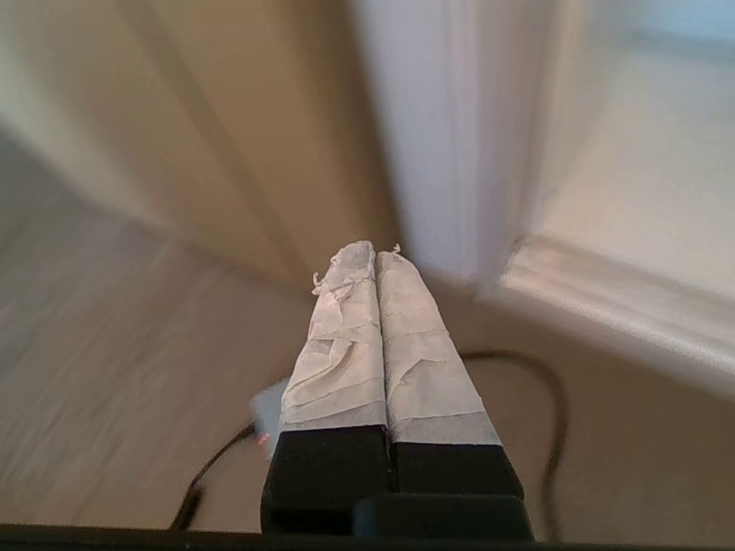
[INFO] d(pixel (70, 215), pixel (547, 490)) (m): 1.114
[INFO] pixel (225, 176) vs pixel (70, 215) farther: pixel (70, 215)
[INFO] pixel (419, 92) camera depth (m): 0.495
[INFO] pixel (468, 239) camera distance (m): 0.703
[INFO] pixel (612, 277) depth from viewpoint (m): 0.765
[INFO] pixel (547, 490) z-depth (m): 0.715
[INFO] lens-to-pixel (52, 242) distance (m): 1.075
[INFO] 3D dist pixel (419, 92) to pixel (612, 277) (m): 0.448
